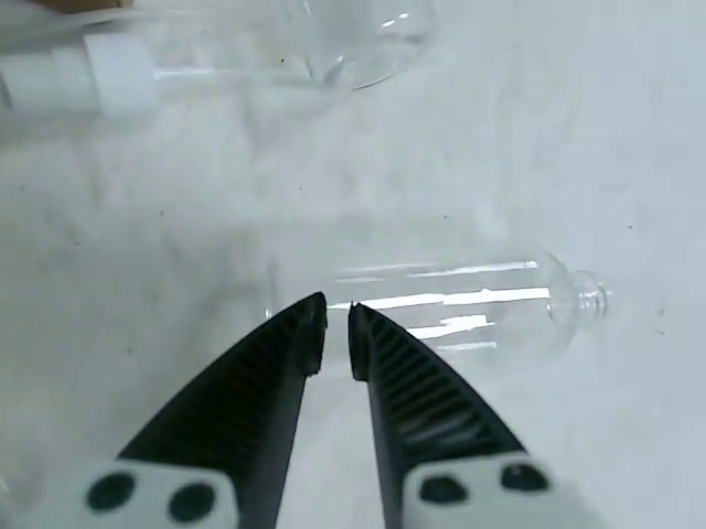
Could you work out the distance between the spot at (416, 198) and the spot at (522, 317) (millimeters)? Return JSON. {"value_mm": 64}
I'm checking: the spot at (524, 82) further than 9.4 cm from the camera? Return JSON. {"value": true}
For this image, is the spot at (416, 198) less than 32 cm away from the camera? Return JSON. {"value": true}
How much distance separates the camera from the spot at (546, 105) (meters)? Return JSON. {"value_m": 0.204}
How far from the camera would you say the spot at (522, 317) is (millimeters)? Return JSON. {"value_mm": 198}
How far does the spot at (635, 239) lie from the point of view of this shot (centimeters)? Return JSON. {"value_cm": 20.8}
